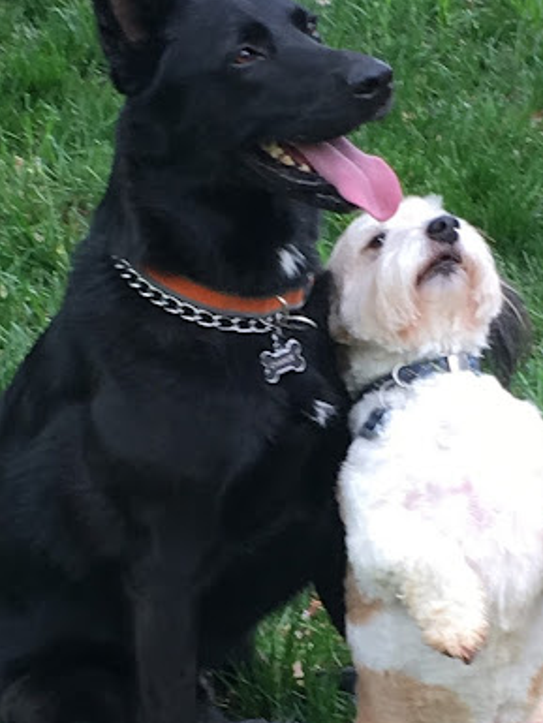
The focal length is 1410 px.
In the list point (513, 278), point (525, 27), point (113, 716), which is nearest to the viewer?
point (113, 716)

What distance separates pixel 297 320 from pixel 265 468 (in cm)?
30

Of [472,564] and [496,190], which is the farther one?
[496,190]

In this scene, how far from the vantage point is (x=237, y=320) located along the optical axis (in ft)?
8.17

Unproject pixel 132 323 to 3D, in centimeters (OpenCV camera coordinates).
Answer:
(-24, -7, 247)

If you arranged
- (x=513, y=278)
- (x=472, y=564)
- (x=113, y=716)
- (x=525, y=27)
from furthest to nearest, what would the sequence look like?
(x=525, y=27)
(x=513, y=278)
(x=113, y=716)
(x=472, y=564)

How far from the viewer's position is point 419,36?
5.07 meters

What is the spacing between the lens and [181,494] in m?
2.39

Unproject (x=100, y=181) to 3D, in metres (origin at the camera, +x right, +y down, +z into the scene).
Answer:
(-0.53, -0.56, 4.43)

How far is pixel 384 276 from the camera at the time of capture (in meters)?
2.39

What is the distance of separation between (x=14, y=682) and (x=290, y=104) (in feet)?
3.90

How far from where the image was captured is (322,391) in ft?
8.31

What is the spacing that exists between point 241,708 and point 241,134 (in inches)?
47.9

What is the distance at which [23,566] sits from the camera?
2.65 m

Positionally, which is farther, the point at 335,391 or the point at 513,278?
the point at 513,278

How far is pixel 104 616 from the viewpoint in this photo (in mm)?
2622

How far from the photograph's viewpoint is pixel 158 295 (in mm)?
2476

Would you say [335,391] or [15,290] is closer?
[335,391]

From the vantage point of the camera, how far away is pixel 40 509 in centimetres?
261

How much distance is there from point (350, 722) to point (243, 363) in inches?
33.2

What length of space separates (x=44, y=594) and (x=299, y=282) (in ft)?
2.50

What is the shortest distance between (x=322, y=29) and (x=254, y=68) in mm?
2727

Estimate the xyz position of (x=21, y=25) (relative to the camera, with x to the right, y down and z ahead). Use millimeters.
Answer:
(-947, -1275, 5399)
